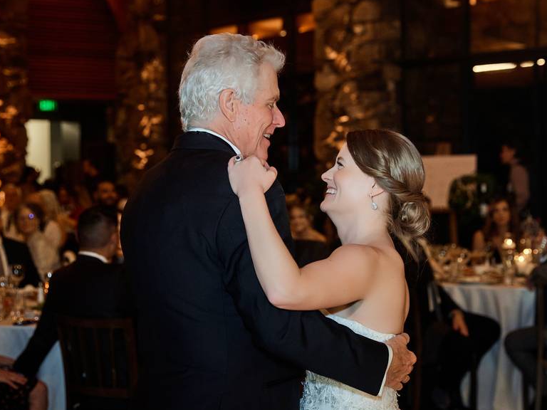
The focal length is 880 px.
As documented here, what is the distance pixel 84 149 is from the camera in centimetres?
1404

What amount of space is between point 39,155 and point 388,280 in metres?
15.7

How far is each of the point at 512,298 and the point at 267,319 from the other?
164 inches

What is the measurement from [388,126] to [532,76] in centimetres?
168

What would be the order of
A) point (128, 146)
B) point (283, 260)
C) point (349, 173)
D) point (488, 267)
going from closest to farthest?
point (283, 260), point (349, 173), point (488, 267), point (128, 146)

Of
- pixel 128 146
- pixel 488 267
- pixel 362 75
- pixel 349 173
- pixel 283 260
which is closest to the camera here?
pixel 283 260

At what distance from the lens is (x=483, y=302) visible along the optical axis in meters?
5.82

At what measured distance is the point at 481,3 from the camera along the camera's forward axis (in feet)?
31.5

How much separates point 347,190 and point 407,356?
0.44 metres

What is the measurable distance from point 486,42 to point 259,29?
3832 mm

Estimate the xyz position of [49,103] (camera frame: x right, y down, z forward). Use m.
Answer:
(-4.10, -1.86, 16.10)

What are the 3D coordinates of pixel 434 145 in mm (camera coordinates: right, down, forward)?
(1821, -671, 9920)

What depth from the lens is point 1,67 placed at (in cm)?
1174

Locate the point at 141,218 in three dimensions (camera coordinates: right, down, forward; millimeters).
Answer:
(-305, 32, 2025)

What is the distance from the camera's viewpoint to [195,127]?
2074 millimetres

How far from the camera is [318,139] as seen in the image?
1041 centimetres

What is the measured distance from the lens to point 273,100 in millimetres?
2095

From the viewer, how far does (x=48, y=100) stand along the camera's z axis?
14006 millimetres

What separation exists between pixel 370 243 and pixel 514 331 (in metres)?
3.61

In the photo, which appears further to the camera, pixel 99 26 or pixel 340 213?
pixel 99 26

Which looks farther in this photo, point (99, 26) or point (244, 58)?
point (99, 26)

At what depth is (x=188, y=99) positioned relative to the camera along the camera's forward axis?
6.79 ft
